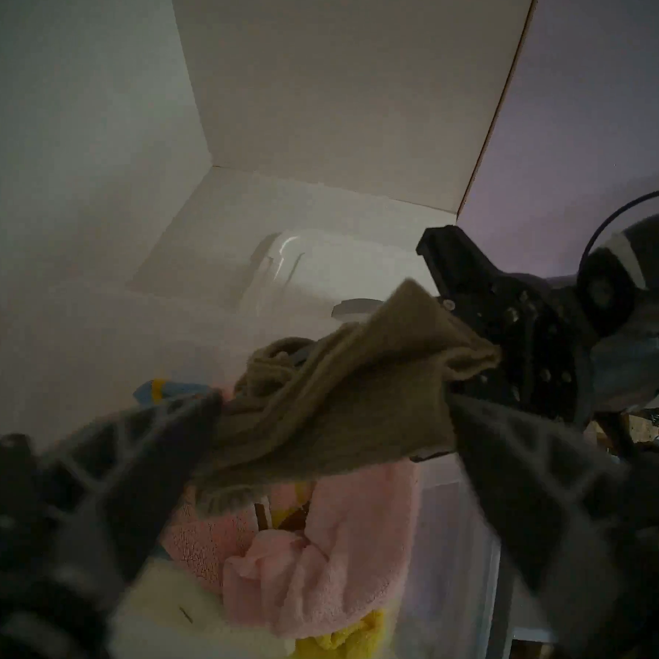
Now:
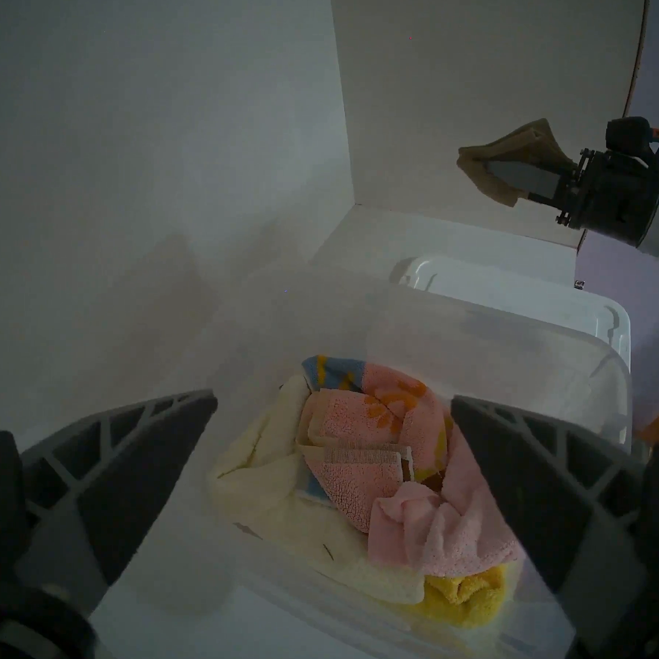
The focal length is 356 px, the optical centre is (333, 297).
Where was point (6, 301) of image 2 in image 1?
out of view
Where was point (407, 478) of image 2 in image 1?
[263, 526]
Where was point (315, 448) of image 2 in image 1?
hidden
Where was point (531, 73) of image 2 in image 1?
[404, 10]
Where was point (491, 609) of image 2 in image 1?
[370, 651]
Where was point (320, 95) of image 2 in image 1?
[145, 38]
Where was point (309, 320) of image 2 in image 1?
[128, 348]
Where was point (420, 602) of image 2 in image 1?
[293, 653]
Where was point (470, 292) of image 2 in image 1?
[341, 275]
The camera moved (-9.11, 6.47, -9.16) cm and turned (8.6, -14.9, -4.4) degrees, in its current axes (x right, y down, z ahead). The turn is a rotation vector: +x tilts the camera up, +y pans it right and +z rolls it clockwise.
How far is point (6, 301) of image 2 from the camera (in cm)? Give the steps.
Match in image 1: out of view, so can't triangulate
Depth by eye ≈ 28.9 cm
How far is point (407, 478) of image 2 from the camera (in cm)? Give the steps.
Match in image 1: (263, 526)
Lens distortion: too large to triangulate
Depth by eye ≈ 40.2 cm
